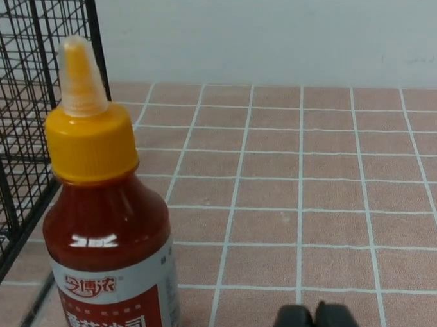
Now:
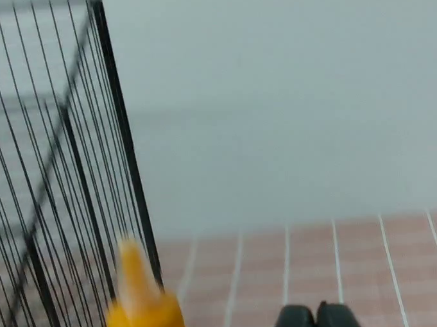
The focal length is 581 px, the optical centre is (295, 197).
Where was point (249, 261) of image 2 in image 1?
[209, 113]
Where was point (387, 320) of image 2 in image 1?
[345, 183]
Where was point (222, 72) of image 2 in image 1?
out of view
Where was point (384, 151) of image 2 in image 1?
[365, 13]
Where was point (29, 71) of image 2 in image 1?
out of view
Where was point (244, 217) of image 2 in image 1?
[208, 66]
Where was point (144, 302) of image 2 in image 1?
[87, 98]
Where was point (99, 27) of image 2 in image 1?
out of view
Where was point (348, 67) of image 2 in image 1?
out of view
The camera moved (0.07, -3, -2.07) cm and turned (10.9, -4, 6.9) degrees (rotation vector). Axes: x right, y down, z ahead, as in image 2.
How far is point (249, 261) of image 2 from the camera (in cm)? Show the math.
In image 1: (209, 113)
Lens distortion: small
With the camera's turn undone = (209, 113) rotated by (-10.9, 4, -6.9) degrees = (248, 232)
Shift in y = 232 − 261 = -29 px
Pixels from centre = 232 − 197 = 35 px
Depth = (focal length × move down − pixels from centre × move ahead) / shift = (581 × (-3) − 35 × (-2.07)) / (-29) = (-1743 − (-72.45)) / (-29) = -1670.55 / (-29) = 57.6 cm
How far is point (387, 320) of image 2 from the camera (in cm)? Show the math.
In image 1: (345, 183)
Lens distortion: small
With the camera's turn undone = (345, 183) rotated by (-10.9, 4, -6.9) degrees = (392, 286)
Shift in y = 286 − 320 = -34 px
Pixels from centre = 286 − 197 = 89 px
Depth = (focal length × move down − pixels from centre × move ahead) / shift = (581 × (-3) − 89 × (-2.07)) / (-34) = (-1743 − (-184.23)) / (-34) = -1558.77 / (-34) = 45.8 cm
